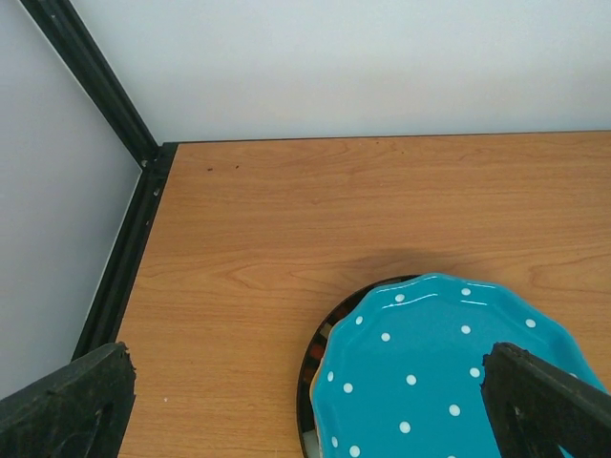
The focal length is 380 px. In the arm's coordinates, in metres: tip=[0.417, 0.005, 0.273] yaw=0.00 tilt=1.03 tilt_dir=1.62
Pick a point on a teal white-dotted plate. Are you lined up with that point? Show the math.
Teal white-dotted plate: at (395, 393)
Where the gripper would land if lowered straight down: (333, 440)
Offset right in the image ≈ 0.048 m
Offset up in the image ≈ 0.031 m
Image right, in the arm's axes = (cos(yaw), sin(yaw)) = (cos(0.00), sin(0.00)) = (1.000, 0.000)
Image up, in the arm's axes = (-sin(yaw), cos(yaw)) = (0.000, 1.000)
Move = offset right × image right + offset up × image up = 0.048 × (1.000, 0.000) + 0.031 × (0.000, 1.000) = (0.048, 0.031) m
New position = tip + move = (0.417, 0.005) + (0.048, 0.031) = (0.465, 0.036) m
Distance to move = √(0.048² + 0.031²) = 0.057 m
Lined up (within 0.02 m)? 0.057 ≥ 0.02, so no
